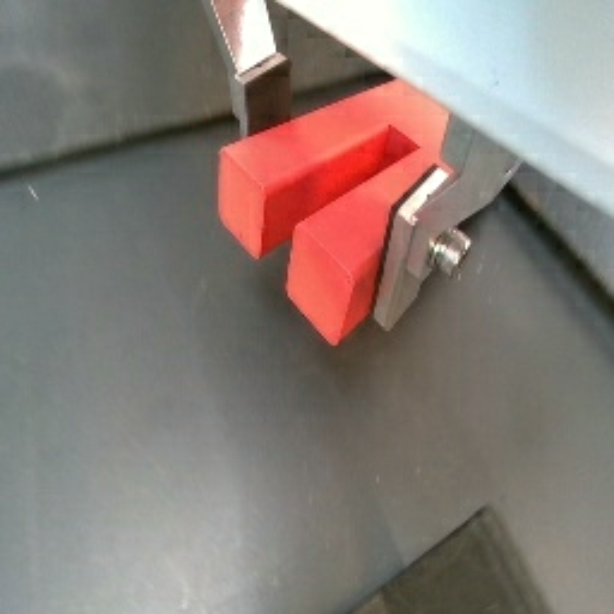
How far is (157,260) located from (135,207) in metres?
0.033

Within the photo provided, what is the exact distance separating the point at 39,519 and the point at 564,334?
0.225 metres

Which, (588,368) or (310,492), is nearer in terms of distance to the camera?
(310,492)

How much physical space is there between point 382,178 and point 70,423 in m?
0.141

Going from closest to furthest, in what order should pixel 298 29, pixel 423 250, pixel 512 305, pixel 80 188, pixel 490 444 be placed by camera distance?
1. pixel 423 250
2. pixel 490 444
3. pixel 512 305
4. pixel 80 188
5. pixel 298 29

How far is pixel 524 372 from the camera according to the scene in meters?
0.165

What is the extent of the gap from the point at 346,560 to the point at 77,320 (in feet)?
0.443

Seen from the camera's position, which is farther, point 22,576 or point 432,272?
point 432,272

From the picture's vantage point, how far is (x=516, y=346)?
0.561ft

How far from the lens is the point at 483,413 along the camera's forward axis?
15.5 cm

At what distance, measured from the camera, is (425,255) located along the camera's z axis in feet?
0.351

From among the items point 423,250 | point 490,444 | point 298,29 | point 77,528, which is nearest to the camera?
point 423,250

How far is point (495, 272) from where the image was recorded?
0.191 meters

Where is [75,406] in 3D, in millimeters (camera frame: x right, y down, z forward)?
(-89, 29, 147)

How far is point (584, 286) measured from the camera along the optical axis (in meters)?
0.187

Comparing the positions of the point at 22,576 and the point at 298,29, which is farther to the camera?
the point at 298,29

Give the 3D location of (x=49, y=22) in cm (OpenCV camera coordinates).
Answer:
(-13.0, -11.2, 19.3)

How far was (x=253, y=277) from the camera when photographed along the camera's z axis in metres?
0.181

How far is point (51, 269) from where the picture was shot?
177 mm

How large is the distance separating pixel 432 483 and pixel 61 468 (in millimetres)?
138

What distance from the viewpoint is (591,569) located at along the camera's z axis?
130 mm

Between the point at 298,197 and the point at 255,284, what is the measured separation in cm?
4.7

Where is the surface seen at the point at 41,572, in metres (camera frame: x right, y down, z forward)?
(-0.084, 0.064, 0.122)
